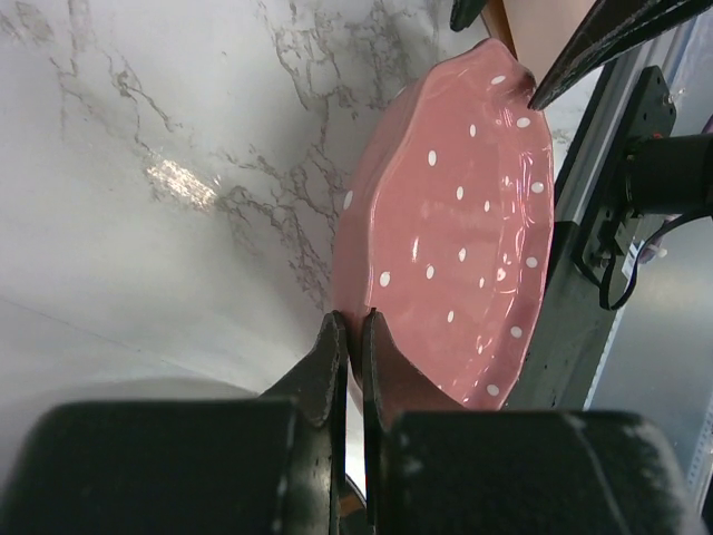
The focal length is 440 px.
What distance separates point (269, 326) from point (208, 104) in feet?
0.319

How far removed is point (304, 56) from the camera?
0.638ft

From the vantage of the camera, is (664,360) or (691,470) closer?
(664,360)

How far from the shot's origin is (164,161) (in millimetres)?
165

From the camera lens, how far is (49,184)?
0.145 metres

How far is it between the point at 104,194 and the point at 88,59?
0.046 metres

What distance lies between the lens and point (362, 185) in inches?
5.69

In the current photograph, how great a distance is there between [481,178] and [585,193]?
0.563 feet

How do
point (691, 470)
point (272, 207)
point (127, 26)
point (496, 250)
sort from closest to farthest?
point (127, 26), point (272, 207), point (496, 250), point (691, 470)

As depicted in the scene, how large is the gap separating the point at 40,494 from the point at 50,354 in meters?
0.149

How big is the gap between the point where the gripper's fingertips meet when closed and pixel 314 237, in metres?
0.071

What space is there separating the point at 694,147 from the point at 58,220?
401 millimetres

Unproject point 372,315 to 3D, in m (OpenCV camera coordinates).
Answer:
(0.003, 0.014, 0.135)

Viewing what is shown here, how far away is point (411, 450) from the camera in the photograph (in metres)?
0.032

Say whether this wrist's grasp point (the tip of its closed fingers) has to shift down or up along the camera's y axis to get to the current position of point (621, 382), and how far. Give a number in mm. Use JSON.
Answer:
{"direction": "down", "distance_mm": 92}

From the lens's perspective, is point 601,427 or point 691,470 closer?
point 601,427

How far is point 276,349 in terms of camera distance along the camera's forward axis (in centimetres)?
20.3

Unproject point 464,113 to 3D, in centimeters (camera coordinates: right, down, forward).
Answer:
(4.6, -7.0, 19.6)

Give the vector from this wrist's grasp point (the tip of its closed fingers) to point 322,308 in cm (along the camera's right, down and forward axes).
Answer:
(-1.8, 0.1, 6.6)

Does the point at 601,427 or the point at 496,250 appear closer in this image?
the point at 601,427

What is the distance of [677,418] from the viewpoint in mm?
529

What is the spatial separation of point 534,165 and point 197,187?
0.606ft

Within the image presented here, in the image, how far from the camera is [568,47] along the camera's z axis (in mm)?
181

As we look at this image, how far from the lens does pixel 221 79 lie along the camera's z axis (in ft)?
0.572

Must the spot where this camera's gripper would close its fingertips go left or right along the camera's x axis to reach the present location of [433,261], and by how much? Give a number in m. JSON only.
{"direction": "right", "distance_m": 0.035}

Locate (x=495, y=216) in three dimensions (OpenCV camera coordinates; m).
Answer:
(0.075, -0.030, 0.246)

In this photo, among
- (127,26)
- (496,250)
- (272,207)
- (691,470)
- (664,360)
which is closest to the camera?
(127,26)
